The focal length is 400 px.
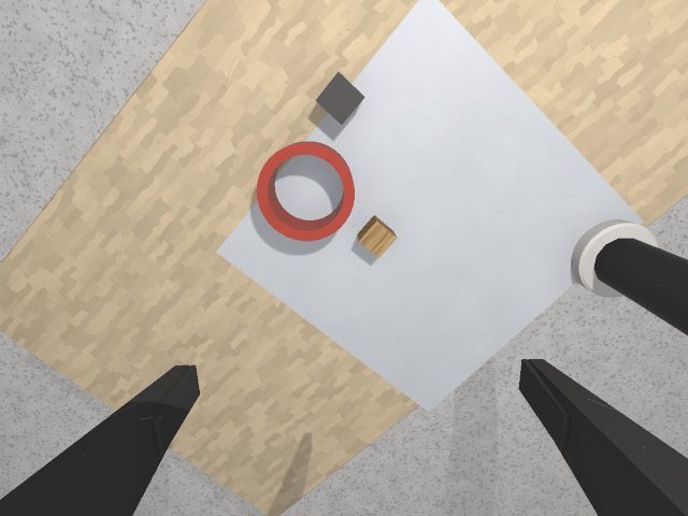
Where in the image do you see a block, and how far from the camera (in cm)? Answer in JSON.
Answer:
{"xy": [376, 237], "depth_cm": 43.0}

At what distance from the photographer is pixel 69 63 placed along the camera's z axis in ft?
3.597

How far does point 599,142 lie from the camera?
16.94 inches

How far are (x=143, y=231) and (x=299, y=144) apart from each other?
0.708 feet

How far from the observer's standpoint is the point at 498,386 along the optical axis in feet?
4.755

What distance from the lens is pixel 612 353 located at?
1409 mm

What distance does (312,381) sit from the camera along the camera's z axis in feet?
1.718

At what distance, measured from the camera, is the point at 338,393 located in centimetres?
53.0

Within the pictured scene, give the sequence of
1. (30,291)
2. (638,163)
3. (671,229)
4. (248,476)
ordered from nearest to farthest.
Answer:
(638,163) < (30,291) < (248,476) < (671,229)

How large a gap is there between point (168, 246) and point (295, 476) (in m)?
0.371

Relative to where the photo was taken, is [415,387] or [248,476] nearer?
[415,387]

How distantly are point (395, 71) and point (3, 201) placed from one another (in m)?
1.355

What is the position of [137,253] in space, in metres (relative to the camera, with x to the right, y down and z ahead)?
(-0.241, -0.006, 0.465)

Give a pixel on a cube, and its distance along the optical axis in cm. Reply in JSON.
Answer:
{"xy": [340, 98], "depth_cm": 38.1}

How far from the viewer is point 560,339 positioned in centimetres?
138.9

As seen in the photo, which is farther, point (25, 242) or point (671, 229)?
point (671, 229)

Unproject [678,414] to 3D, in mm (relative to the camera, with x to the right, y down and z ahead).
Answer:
(1254, 586, 1498)

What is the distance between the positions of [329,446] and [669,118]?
22.27 inches

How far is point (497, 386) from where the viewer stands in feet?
4.755
